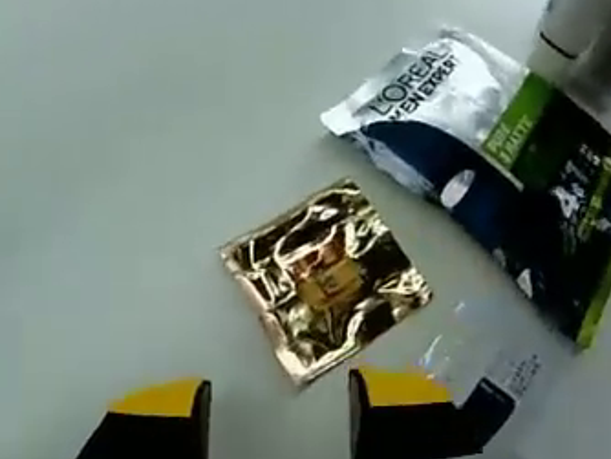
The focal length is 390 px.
1. If the white bottle located at [562, 24] and the gold foil sachet located at [326, 275] were accidentally swapped, on which side of the white bottle located at [562, 24] would the gold foil sachet located at [326, 275] then be, left or right?
right
2. Would the white bottle located at [562, 24] sit on the right once the photo is rotated through 180 degrees?
no
